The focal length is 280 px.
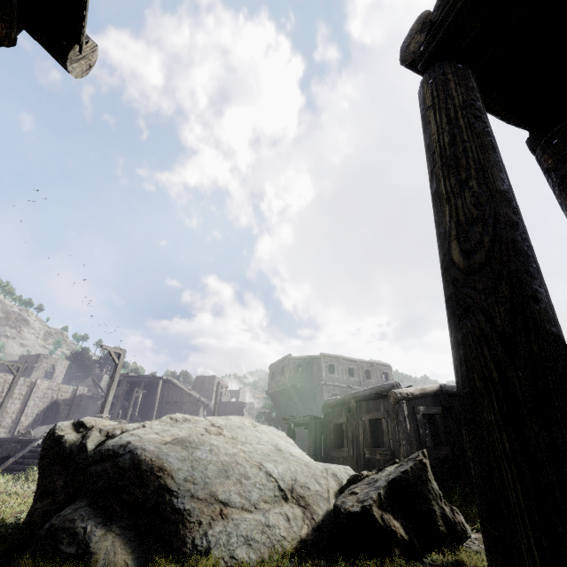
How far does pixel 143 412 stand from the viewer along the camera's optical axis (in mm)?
37625

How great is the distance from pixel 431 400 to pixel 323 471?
5907 millimetres

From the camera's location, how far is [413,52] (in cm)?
270

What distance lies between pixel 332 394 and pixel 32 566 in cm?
2757

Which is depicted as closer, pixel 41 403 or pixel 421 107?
pixel 421 107

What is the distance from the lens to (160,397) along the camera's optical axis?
3875cm

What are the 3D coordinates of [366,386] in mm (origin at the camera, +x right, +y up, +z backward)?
(8273, -10308, -28312)

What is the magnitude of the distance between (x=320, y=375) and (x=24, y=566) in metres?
24.7

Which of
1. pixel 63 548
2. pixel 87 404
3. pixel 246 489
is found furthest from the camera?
pixel 87 404

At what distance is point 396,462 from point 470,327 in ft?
21.5

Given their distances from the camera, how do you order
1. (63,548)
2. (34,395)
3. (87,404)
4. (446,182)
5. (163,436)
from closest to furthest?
(446,182) → (63,548) → (163,436) → (34,395) → (87,404)

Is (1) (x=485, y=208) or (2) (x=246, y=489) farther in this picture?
(2) (x=246, y=489)

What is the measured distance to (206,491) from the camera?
466 centimetres

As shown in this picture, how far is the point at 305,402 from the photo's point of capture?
27.4 meters

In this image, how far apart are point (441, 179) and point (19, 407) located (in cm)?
4527

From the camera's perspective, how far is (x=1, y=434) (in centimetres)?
3003

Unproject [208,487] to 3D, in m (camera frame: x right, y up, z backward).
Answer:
(-1.25, -3.41, -4.73)

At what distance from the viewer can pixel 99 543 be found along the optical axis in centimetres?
374

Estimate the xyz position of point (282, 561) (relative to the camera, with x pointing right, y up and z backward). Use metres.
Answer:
(-0.02, -3.85, -3.93)

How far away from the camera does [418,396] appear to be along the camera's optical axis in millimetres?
9938

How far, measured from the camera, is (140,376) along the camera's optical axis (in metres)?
37.8

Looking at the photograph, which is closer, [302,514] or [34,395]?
[302,514]

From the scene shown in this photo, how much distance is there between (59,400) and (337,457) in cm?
3937
